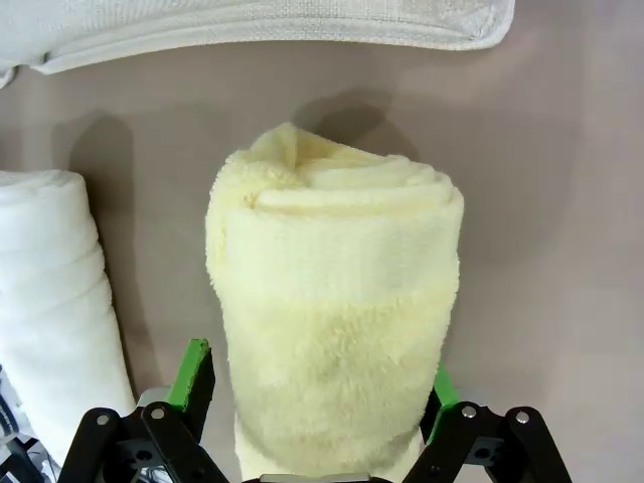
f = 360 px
pixel 365,318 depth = 8.3 centimeters
white towel position in the image = 50,283
the yellow towel at pixel 337,303 range from camera = 8.1 centimeters
